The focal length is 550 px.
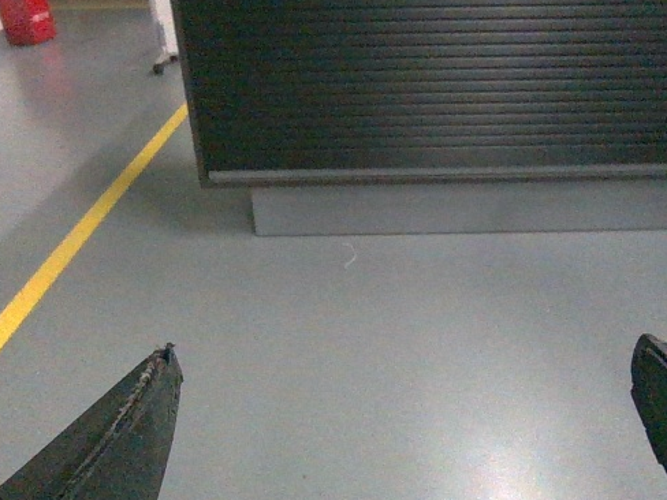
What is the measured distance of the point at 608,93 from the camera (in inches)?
42.16

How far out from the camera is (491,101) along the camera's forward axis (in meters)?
1.092

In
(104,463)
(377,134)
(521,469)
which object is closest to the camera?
(104,463)

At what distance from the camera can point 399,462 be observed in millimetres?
758

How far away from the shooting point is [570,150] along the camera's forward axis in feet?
3.725

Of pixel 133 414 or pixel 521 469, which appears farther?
pixel 521 469

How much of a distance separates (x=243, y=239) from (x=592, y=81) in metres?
0.820

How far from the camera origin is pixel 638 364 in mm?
96

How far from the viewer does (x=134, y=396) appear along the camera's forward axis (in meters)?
0.085

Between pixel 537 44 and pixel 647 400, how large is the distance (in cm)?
108.2

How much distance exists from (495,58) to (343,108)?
1.017 feet

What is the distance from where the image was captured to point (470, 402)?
0.838m

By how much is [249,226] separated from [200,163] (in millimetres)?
223

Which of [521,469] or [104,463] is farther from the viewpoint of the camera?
[521,469]

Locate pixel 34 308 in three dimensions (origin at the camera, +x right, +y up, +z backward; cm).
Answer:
(-58.7, -11.5, -110.2)

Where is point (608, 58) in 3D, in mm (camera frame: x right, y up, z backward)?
(531, 372, -1040)

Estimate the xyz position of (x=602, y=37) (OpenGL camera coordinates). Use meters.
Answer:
(0.510, 0.406, -1.025)

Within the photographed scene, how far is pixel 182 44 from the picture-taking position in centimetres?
109.2

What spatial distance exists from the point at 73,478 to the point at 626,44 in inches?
47.26

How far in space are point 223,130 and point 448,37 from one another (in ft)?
1.609

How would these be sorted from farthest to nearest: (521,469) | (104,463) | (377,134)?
(377,134) → (521,469) → (104,463)

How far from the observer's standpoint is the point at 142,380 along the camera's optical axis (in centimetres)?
8.9

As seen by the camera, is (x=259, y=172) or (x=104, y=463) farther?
(x=259, y=172)
